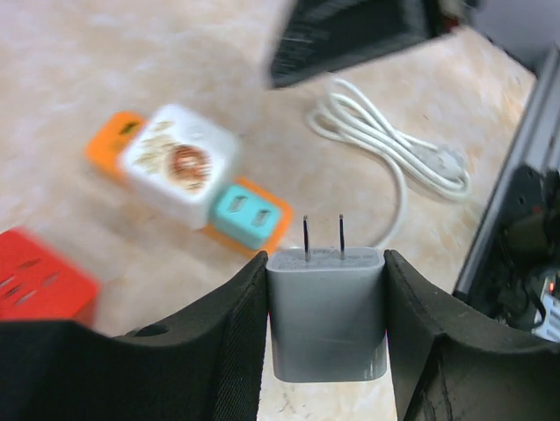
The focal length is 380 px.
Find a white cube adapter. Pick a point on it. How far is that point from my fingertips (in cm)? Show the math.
Where the fingertips would meet: at (329, 259), depth ≈ 14.9 cm
White cube adapter: at (179, 164), depth ≈ 23.1 cm
Ahead = object depth - fingertip depth = 23.1 - 14.9 = 8.2 cm
Right of the fingertips ≈ -9.1 cm
Down from the fingertips ≈ -4.7 cm
Total distance = √(ahead² + right² + down²) = √(8.2² + (-9.1)² + (-4.7)²) = 13.1 cm
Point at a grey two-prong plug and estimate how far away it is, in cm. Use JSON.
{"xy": [327, 315], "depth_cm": 12.8}
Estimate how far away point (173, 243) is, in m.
0.304
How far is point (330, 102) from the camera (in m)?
0.386
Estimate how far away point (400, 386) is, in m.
0.112
